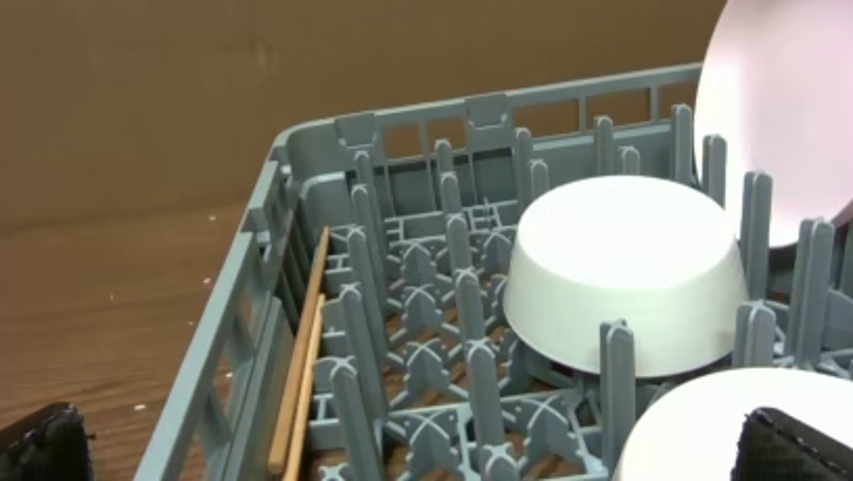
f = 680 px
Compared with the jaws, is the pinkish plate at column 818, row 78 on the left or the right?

right

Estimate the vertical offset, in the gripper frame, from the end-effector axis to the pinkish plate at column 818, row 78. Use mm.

down 30 mm

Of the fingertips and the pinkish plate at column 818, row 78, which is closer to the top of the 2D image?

the pinkish plate at column 818, row 78

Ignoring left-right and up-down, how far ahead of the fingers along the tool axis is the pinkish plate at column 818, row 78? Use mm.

312 mm

